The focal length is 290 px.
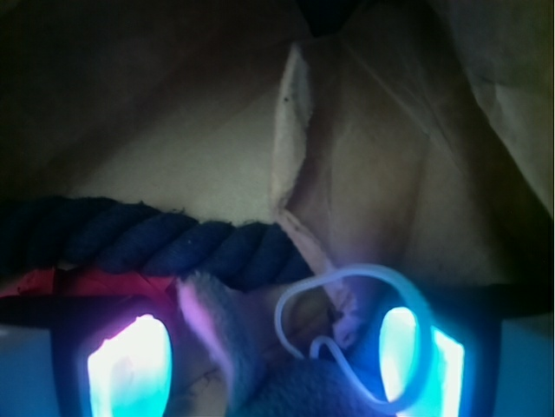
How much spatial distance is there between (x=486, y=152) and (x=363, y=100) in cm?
3.7

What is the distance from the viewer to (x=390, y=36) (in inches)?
2.85

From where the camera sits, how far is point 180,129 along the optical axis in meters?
0.08

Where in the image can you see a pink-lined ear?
[203, 317]

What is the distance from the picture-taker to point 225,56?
3.02 inches

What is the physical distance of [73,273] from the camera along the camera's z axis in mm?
70

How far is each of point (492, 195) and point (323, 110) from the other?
0.05 m

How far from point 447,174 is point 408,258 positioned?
0.03 metres

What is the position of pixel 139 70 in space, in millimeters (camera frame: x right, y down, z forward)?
(-34, -39, 76)

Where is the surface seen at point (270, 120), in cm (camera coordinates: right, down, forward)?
(0.2, -2.5, 7.8)

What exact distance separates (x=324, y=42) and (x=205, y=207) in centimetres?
5.4

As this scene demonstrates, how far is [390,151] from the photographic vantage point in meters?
0.07

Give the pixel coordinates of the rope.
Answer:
(173, 242)

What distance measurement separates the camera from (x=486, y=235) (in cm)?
7.4

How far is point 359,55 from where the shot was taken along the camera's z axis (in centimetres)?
7.5

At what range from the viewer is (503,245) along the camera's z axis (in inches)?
2.89
